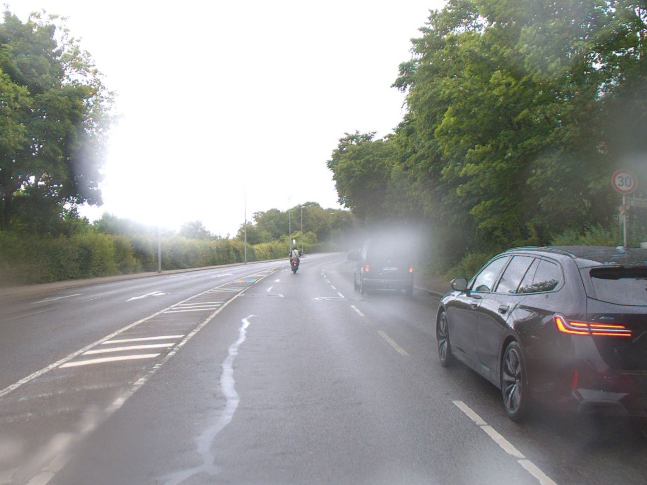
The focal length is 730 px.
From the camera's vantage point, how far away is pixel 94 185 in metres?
35.7

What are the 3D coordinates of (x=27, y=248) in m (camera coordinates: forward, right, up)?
(30.53, -12.58, -0.25)

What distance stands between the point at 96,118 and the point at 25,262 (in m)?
8.78

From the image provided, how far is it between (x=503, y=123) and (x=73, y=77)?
23.6 metres

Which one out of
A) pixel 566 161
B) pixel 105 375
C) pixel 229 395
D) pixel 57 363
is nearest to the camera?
pixel 229 395

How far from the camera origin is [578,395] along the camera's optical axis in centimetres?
523

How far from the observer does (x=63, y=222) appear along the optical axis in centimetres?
4053

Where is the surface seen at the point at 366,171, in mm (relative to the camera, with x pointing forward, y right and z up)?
(51643, 3004, 4778)

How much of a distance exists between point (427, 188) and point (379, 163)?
22.4m

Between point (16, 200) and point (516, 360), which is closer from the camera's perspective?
point (516, 360)

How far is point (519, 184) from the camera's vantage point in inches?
865

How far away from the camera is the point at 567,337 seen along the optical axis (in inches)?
205

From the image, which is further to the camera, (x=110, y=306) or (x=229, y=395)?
(x=110, y=306)

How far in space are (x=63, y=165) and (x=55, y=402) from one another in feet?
84.3

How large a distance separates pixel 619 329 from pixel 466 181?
741 inches

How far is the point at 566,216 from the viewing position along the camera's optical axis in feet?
73.3

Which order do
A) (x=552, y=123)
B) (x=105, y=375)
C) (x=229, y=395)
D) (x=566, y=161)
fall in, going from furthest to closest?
(x=552, y=123), (x=566, y=161), (x=105, y=375), (x=229, y=395)

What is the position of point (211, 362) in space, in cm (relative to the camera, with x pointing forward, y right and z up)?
(875, -135, -138)

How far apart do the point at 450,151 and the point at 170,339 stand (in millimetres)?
16539

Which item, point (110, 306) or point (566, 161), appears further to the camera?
point (566, 161)

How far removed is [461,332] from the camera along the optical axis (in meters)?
8.93

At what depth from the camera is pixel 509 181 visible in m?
21.8

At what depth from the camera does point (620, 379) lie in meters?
5.22
